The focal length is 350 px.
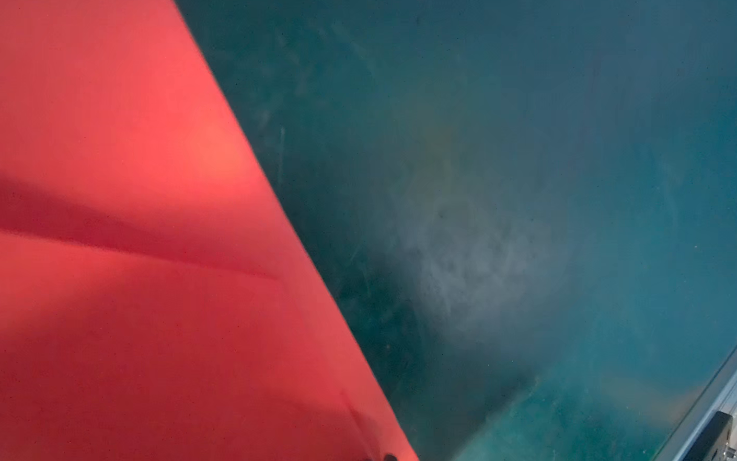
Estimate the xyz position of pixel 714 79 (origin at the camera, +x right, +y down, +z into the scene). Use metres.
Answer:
(0.182, -0.074, 0.183)

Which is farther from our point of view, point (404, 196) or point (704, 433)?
point (704, 433)

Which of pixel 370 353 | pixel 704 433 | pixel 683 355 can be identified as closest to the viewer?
pixel 370 353

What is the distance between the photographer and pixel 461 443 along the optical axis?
0.113 m

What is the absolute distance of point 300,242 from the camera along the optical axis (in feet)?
0.250

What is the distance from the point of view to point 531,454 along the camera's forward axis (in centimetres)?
13.6

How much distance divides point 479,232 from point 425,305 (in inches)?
1.05

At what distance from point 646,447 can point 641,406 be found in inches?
1.53

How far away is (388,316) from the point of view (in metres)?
0.091

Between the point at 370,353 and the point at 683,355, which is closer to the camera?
the point at 370,353

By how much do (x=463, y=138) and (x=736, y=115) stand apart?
0.750ft

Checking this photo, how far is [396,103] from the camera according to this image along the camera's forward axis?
8.5cm

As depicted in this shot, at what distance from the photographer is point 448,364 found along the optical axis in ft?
0.344

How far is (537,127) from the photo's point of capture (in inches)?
4.46

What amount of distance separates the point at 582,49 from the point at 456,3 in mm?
59

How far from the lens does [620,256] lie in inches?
6.07

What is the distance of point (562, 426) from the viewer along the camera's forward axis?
0.147 meters

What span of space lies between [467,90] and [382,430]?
8.8cm

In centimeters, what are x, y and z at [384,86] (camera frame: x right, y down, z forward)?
(0.4, -3.1, 8.3)

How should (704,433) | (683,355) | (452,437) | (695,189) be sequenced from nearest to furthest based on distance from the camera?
(452,437)
(695,189)
(683,355)
(704,433)

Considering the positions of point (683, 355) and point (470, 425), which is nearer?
point (470, 425)

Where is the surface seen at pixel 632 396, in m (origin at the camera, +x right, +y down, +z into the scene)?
(0.146, 0.086, 0.184)
